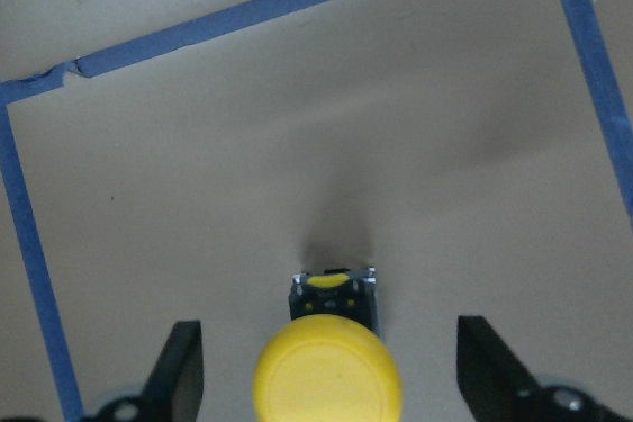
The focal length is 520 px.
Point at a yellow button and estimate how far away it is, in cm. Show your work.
Location: (325, 370)
Opposite edges: (256, 368), (396, 368)
Apparent size = 396 − 256 = 140 px
Physical size ≈ 4.2 cm
Distance from the camera = focal length × physical size ÷ apparent size = 520 × 4.2 ÷ 140 = 15.6 cm
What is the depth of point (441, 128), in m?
0.202
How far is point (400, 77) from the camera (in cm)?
20.5
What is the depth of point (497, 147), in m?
0.199
